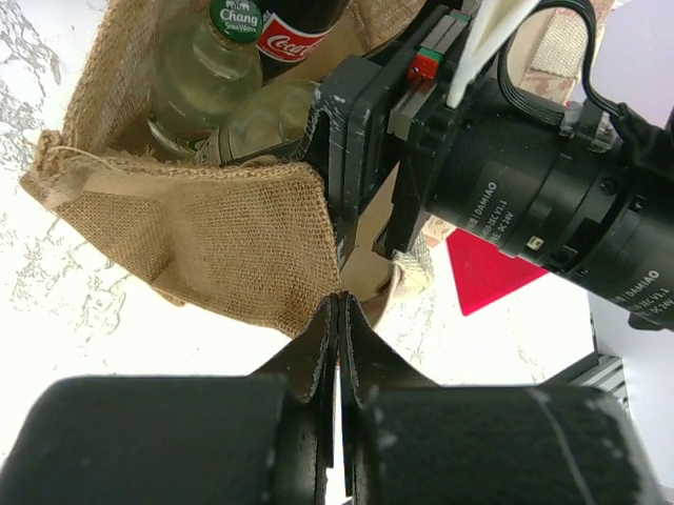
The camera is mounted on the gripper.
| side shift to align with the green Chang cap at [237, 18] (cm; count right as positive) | -5.0 |
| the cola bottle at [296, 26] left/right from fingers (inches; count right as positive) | -1.0 |
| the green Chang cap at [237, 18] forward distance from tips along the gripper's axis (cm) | 13.6 |
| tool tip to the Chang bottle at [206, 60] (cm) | 15.9 |
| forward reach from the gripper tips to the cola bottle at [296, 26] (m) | 0.177 |
